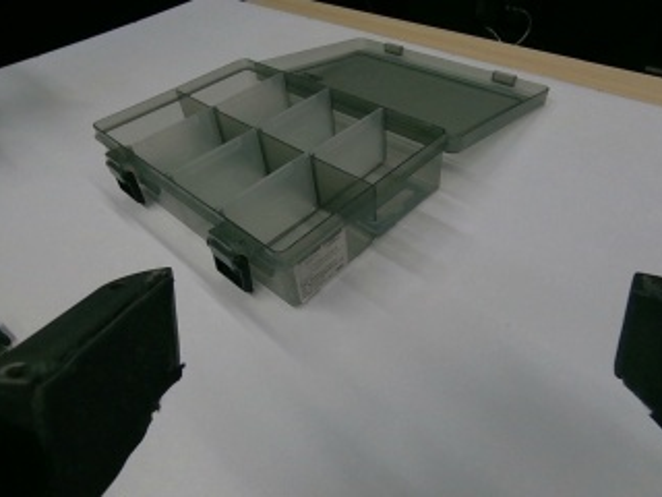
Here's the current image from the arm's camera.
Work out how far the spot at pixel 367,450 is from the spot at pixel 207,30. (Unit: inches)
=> approximately 20.6 in
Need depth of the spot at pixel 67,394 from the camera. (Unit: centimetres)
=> approximately 5.9 cm
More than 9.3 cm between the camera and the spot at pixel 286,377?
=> yes
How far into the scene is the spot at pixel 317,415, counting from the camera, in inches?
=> approximately 7.4 in
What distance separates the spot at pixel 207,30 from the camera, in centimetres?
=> approximately 54.0 cm
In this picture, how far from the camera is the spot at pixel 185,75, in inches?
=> approximately 17.8 in
